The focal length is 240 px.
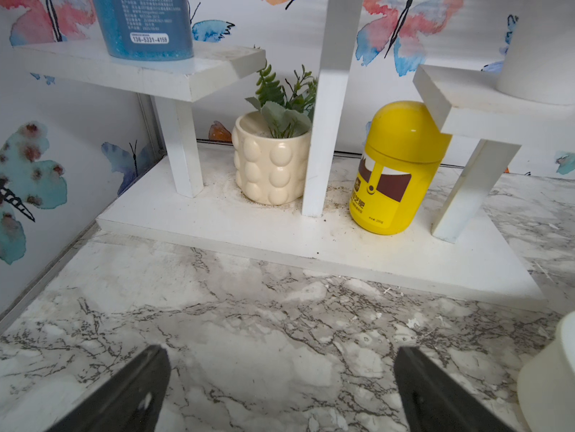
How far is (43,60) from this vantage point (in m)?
0.18

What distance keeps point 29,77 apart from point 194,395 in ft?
1.14

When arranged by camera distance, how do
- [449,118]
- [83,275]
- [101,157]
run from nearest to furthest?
[449,118] → [83,275] → [101,157]

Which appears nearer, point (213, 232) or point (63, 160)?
point (213, 232)

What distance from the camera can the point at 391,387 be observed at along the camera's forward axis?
0.596 feet

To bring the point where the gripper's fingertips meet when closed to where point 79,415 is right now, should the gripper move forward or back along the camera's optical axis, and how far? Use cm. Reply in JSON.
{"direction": "back", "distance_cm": 3.5}

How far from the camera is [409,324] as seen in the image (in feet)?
0.72

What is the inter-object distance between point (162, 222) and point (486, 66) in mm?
538

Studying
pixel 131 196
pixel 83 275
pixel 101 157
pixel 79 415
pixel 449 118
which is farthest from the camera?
pixel 101 157

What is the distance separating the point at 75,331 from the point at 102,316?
1.9 centimetres

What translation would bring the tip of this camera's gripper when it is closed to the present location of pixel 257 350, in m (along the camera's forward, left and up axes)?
(0.097, 0.021, -0.049)

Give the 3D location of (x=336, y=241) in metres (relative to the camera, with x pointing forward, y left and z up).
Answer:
(0.267, -0.053, -0.026)

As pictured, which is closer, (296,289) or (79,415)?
(79,415)

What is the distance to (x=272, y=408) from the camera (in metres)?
0.17

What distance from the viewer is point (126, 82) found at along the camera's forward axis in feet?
0.56

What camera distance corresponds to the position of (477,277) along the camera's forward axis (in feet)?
0.81

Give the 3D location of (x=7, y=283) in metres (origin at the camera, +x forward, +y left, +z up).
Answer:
(0.246, 0.298, -0.067)

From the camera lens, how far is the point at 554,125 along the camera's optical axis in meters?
0.15

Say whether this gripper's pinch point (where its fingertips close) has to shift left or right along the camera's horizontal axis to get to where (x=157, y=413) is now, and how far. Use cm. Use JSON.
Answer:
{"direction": "left", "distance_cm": 4.7}

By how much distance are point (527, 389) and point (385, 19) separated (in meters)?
0.45

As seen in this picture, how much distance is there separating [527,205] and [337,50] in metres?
0.39

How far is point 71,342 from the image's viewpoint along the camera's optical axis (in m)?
0.18

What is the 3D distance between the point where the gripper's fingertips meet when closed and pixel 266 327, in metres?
0.12

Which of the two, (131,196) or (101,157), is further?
(101,157)

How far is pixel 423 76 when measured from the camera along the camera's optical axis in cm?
23.4

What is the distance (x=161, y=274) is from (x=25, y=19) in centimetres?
28.7

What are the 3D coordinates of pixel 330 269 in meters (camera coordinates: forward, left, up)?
(0.249, -0.043, -0.052)
